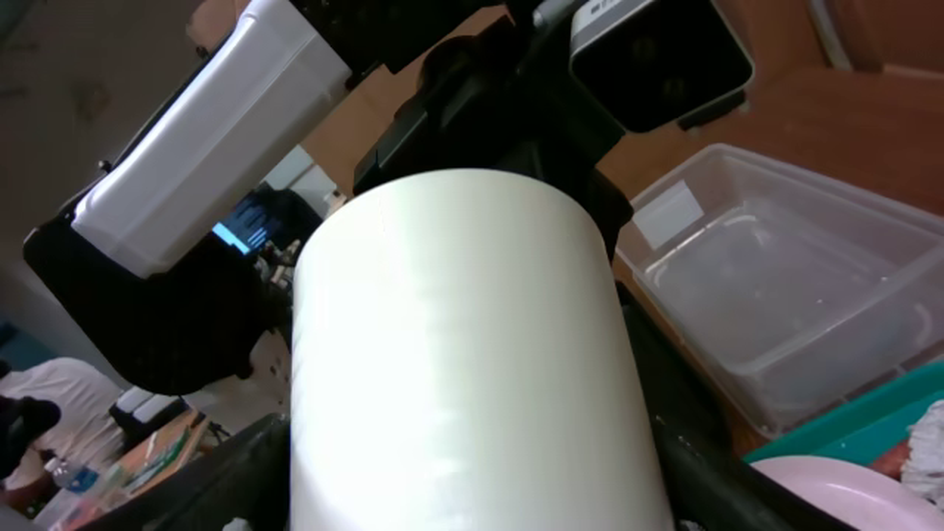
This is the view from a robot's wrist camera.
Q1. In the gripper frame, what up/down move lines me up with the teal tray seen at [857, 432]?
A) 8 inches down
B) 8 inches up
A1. A) 8 inches down

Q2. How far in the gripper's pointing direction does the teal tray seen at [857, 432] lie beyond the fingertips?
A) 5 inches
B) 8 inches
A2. B) 8 inches

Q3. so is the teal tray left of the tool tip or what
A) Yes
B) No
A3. B) No

